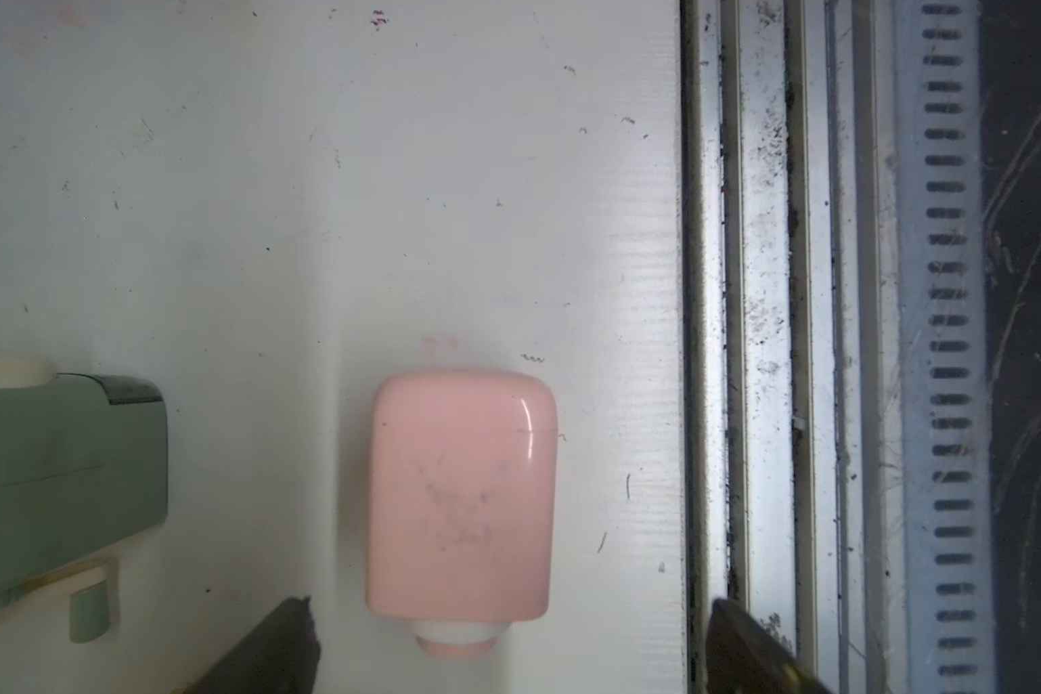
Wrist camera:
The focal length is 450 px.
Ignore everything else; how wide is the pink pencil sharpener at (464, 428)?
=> approximately 5.1 centimeters
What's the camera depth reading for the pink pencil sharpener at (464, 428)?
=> approximately 12.5 centimeters
